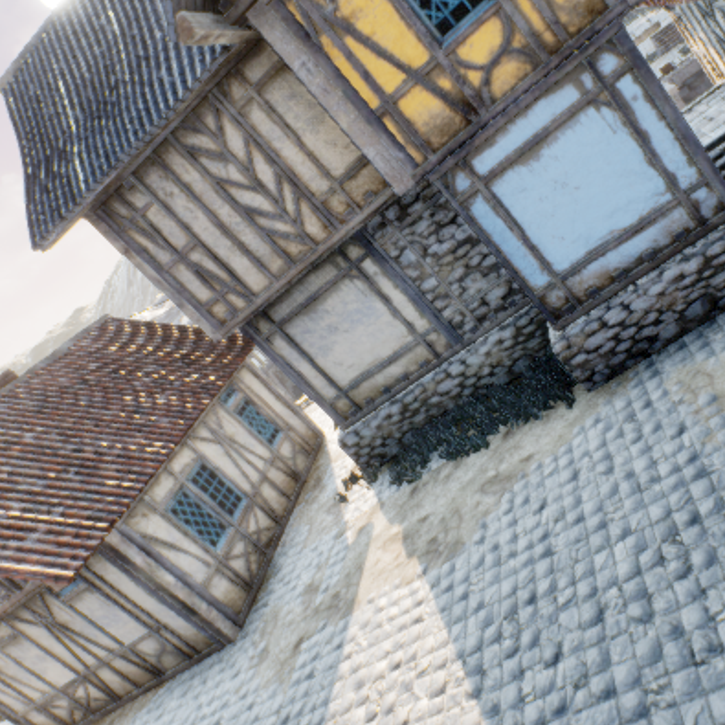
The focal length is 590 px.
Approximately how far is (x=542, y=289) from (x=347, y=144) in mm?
3633

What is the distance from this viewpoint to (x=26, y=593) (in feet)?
36.9

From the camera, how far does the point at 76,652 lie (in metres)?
12.4

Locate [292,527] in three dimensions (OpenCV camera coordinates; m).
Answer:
(-1.36, 3.38, 13.23)

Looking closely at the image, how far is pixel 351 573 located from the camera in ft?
32.9

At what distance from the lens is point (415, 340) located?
1074cm

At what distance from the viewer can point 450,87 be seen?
7.11m

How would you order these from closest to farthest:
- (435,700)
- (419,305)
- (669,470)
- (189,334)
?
(669,470) < (435,700) < (419,305) < (189,334)

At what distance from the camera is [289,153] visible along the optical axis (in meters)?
8.91

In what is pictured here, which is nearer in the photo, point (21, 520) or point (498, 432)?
point (498, 432)

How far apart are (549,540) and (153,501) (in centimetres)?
739

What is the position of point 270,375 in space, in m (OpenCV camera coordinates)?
(-4.57, 0.47, 31.95)

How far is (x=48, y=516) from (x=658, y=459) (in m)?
9.61

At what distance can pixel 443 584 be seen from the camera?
805cm

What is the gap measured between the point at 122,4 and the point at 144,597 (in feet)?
32.6

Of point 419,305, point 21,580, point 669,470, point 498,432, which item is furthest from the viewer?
point 21,580

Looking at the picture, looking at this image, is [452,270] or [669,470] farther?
[452,270]

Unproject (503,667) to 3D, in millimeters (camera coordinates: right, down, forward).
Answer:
(1505, 3106, 6348)

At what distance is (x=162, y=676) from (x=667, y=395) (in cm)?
1043

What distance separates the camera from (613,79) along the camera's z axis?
6.53 metres

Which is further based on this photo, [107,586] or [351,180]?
[107,586]

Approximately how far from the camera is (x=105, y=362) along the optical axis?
15.0m

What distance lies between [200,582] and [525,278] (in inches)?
310
